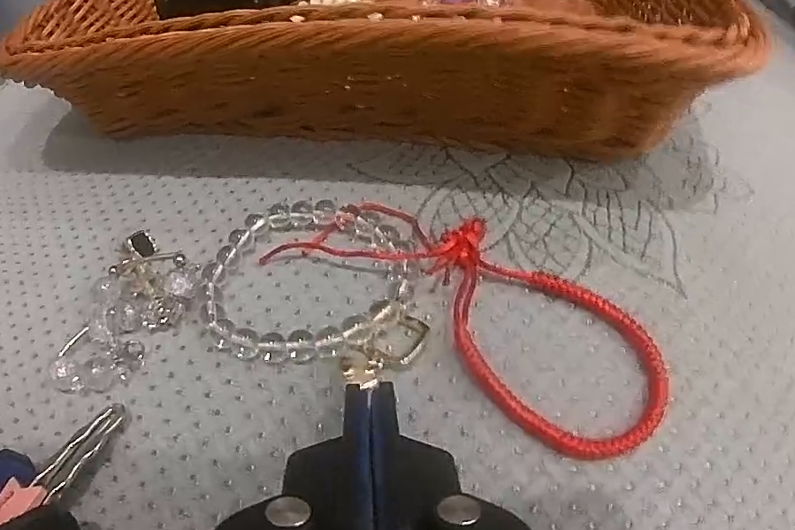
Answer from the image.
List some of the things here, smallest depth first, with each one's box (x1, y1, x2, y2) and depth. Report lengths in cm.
1. clear bead bracelet: [195, 200, 428, 366], 14.2 cm
2. red string bracelet: [260, 203, 669, 459], 15.1 cm
3. clear crystal earring: [49, 230, 198, 393], 15.8 cm

